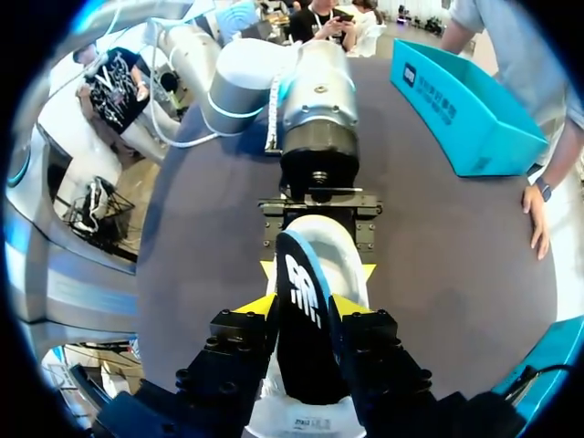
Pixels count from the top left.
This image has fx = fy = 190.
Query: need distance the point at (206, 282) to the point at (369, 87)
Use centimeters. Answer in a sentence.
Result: The distance is about 55.9 cm.
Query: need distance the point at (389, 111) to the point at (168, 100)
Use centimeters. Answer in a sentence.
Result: The distance is about 320.5 cm.
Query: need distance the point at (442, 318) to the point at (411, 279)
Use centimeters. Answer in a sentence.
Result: The distance is about 7.5 cm.
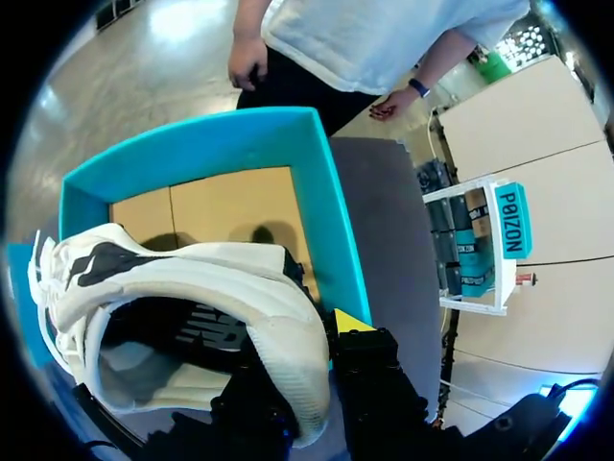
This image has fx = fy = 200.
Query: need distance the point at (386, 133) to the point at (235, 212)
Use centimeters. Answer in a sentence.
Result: The distance is about 160.2 cm.
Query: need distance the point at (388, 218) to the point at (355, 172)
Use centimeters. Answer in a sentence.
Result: The distance is about 11.7 cm.
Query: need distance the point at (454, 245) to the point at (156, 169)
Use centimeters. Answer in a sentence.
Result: The distance is about 143.6 cm.
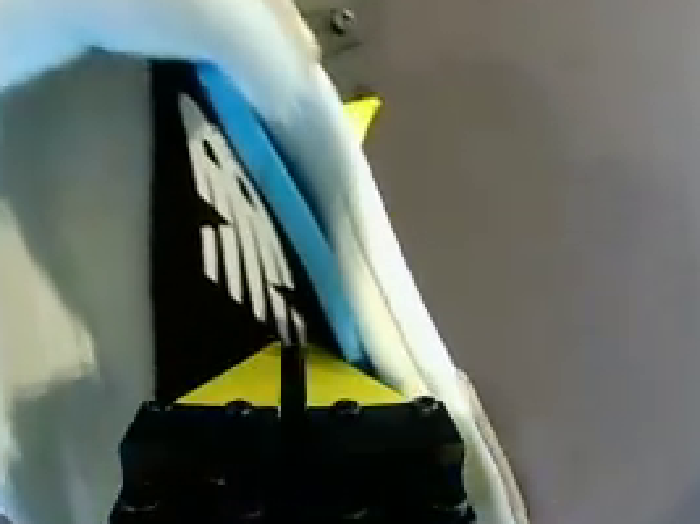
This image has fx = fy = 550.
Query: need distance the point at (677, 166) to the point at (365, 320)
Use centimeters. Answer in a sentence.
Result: The distance is about 21.2 cm.
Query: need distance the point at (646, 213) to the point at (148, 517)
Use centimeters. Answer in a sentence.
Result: The distance is about 23.3 cm.
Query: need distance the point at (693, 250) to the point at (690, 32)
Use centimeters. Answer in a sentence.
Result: The distance is about 11.1 cm.
